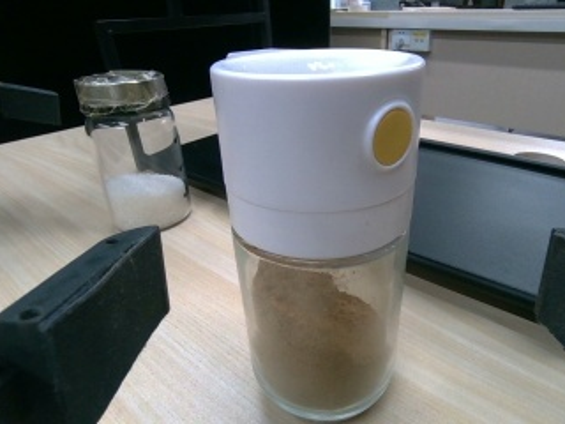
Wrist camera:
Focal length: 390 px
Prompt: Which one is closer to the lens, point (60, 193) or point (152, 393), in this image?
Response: Point (152, 393).

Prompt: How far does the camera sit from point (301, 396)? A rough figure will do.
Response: Around 15 centimeters.

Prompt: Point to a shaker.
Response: (320, 219)

